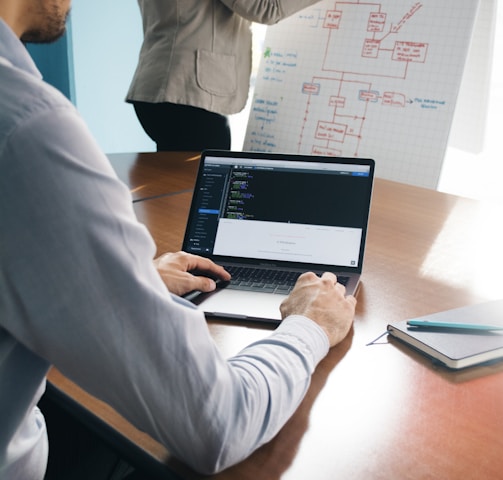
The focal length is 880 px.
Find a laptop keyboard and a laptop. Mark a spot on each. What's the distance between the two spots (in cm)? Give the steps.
Laptop keyboard: at (265, 279), depth ≈ 155.0 cm
Laptop: at (276, 226), depth ≈ 160.5 cm
Gap across the image ≈ 9.6 cm
Depth gap = 160.5 − 155.0 = 5.5 cm
Straight-line distance = √(gap across the image² + depth gap²) = √(9.6² + 5.5²) = 11.1 cm
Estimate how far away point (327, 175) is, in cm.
162.0
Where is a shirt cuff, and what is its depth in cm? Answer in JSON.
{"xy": [305, 336], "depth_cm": 127.5}
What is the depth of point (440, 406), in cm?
123.8
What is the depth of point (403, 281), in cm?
162.9
